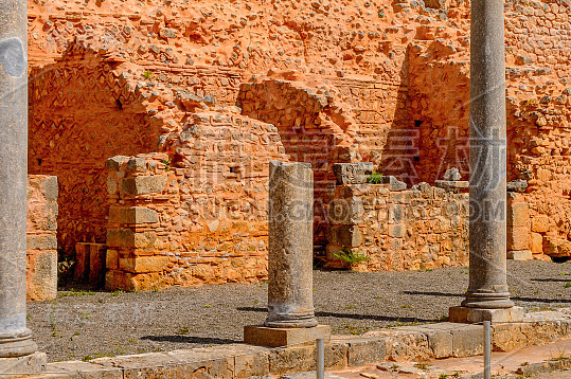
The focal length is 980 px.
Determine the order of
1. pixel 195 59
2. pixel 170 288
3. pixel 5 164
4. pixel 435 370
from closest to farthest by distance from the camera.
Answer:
pixel 5 164 → pixel 435 370 → pixel 170 288 → pixel 195 59

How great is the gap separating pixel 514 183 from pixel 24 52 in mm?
11616

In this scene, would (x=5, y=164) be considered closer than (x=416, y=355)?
Yes

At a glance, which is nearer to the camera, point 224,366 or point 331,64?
point 224,366

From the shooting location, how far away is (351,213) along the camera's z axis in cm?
1545

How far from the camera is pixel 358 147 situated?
17.5 m

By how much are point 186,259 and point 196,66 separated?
510 centimetres

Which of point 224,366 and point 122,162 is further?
point 122,162

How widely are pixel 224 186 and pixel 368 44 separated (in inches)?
312

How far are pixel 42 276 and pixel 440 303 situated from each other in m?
5.01

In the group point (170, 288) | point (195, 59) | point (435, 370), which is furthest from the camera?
point (195, 59)

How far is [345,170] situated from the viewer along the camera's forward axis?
16279mm

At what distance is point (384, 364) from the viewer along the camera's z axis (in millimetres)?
9159

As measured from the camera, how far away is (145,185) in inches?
523

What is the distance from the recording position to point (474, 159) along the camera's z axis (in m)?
11.0

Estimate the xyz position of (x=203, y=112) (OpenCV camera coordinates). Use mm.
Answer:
(-1205, -1138, 14529)

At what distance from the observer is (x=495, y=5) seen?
10857 mm

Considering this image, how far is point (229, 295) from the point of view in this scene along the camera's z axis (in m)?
12.9

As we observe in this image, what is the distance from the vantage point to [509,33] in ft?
78.0

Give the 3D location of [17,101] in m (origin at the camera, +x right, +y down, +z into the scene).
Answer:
(-2.12, -0.70, 7.86)

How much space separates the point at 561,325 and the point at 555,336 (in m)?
0.15

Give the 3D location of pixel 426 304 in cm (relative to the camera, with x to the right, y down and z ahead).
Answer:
(179, 146, 1236)

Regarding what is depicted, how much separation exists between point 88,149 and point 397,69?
7.93 meters
